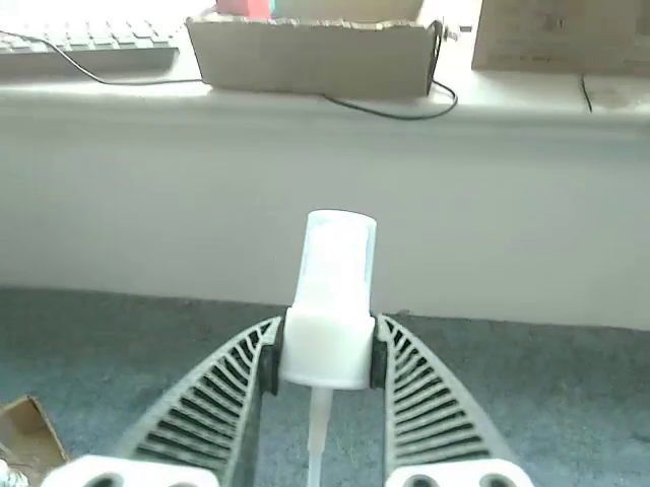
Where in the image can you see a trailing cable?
(406,119)

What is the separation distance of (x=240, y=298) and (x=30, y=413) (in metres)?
0.232

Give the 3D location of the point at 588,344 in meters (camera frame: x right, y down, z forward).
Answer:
(0.271, 0.108, 0.495)

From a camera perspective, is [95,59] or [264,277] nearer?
[95,59]

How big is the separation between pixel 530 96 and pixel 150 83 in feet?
1.032

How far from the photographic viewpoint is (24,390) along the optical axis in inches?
19.09

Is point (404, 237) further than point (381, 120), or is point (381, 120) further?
point (404, 237)

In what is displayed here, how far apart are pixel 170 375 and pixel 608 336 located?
478mm

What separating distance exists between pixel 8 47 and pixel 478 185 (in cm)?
44.4

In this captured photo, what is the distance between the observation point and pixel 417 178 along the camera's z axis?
1.374ft

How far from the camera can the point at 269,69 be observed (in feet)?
1.145

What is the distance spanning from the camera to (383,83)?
1.128 feet

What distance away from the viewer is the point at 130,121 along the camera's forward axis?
1.335ft

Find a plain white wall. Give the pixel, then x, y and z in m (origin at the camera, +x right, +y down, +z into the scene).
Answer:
[153, 194], at (-0.189, -0.051, 0.474)

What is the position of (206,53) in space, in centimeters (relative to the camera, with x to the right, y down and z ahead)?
(-10.0, -14.6, 35.2)

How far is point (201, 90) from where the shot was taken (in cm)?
37.6

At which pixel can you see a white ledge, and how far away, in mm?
(528, 101), 361 mm

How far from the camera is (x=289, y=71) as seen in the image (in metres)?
0.347

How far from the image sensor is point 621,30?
1.199ft

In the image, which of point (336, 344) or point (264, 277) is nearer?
point (336, 344)
